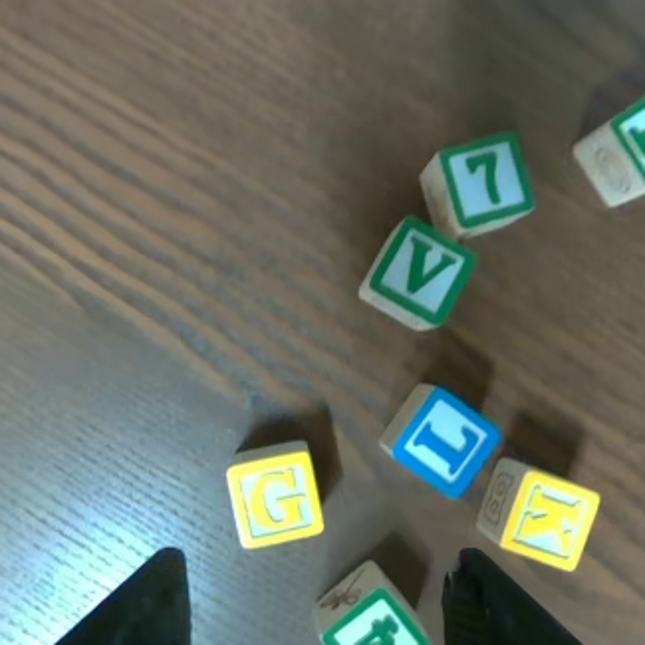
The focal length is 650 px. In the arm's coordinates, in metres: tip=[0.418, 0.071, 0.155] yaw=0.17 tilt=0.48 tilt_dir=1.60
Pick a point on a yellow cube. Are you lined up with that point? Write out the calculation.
Yellow cube: pixel (274, 495)
Where the gripper would land: (280, 462)
Offset right in the image: about -0.002 m
Offset up in the image: about -0.012 m
Image right, in the arm's axes = (cos(yaw), sin(yaw)) = (cos(0.17), sin(0.17)) = (0.986, 0.169)
Image up, in the arm's axes = (-sin(yaw), cos(yaw)) = (-0.169, 0.986)
Move = offset right * image right + offset up * image up = -0.002 * (0.986, 0.169) + (-0.012) * (-0.169, 0.986) = (0.000, -0.012) m
Goal = tip + move = (0.418, 0.071) + (0.000, -0.012) = (0.418, 0.059) m
Distance to move = sqrt(0.000^2 + (-0.012)^2) = 0.012 m
Lined up (within 0.02 m)? 0.012 < 0.02, so yes
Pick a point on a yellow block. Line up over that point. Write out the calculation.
Yellow block: pixel (556, 505)
Where the gripper would land: (280, 462)
Offset right in the image: about 0.100 m
Offset up in the image: about -0.015 m
Image right, in the arm's axes = (cos(yaw), sin(yaw)) = (cos(0.17), sin(0.17)) = (0.986, 0.169)
Image up, in the arm's axes = (-sin(yaw), cos(yaw)) = (-0.169, 0.986)
Move = offset right * image right + offset up * image up = 0.100 * (0.986, 0.169) + (-0.015) * (-0.169, 0.986) = (0.101, 0.002) m
Goal = tip + move = (0.418, 0.071) + (0.101, 0.002) = (0.519, 0.073) m
Distance to move = sqrt(0.101^2 + 0.002^2) = 0.101 m
Already lined up (within 0.02 m)? 0.101 >= 0.02, so no
